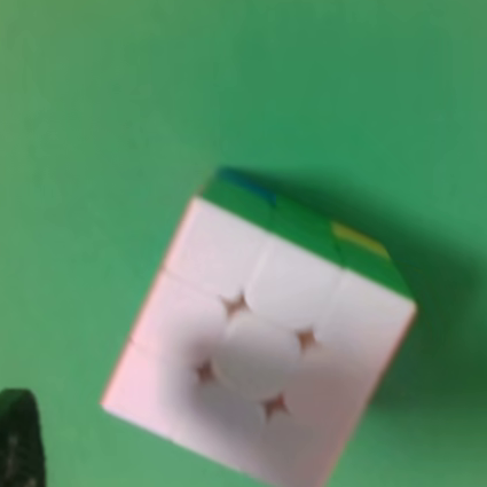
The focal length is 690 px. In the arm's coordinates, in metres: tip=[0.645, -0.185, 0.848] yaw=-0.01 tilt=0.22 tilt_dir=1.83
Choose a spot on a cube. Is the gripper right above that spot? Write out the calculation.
Cube: pixel (260, 344)
Going straight down, the gripper lands at: (303, 350)
Gap right in the picture ≈ -0.010 m
Gap up in the picture ≈ 0.001 m
Picture right, in the arm's axes = (cos(yaw), sin(yaw)) = (cos(-0.01), sin(-0.01)) = (1.000, -0.010)
Picture up, in the arm's axes = (-sin(yaw), cos(yaw)) = (0.010, 1.000)
Move = gap right × picture right + gap up × picture up = -0.010 × (1.000, -0.010) + 0.001 × (0.010, 1.000) = (-0.010, 0.001) m
Target = tip + move = (0.645, -0.185) + (-0.010, 0.001) = (0.635, -0.184) m
Distance to move = √((-0.010)² + 0.001²) = 0.010 m
Lined up (within 0.02 m)? 0.010 < 0.02, so yes
